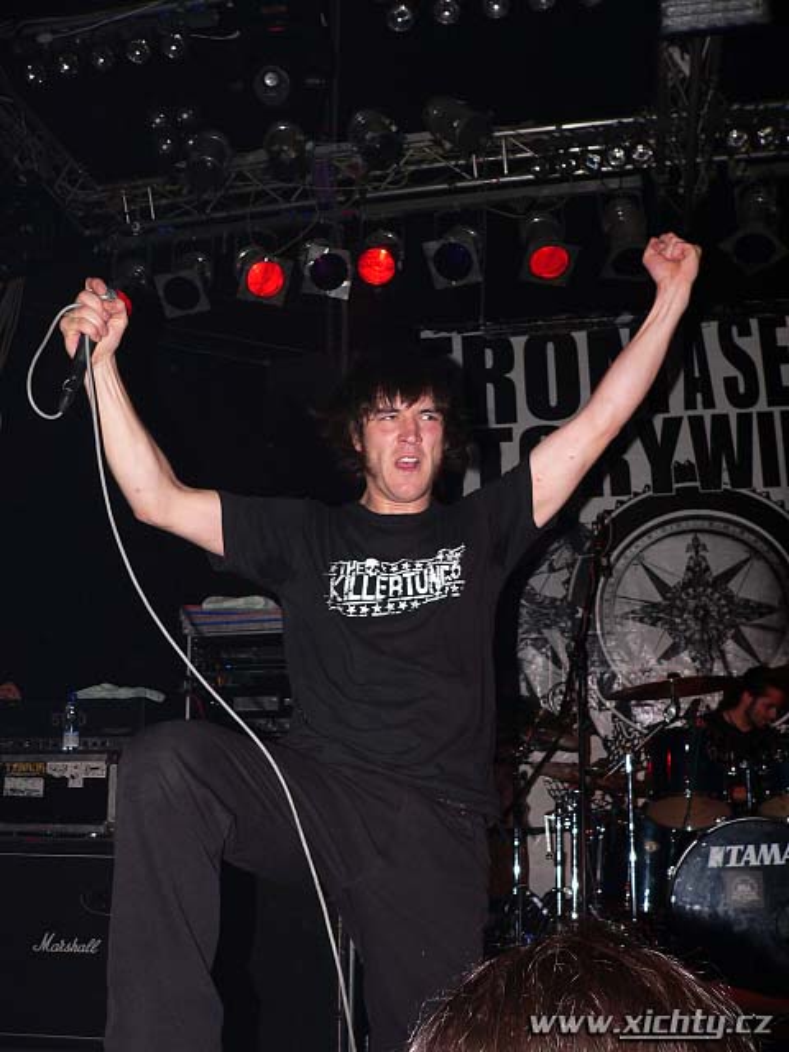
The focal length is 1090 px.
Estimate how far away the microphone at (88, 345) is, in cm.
170.0
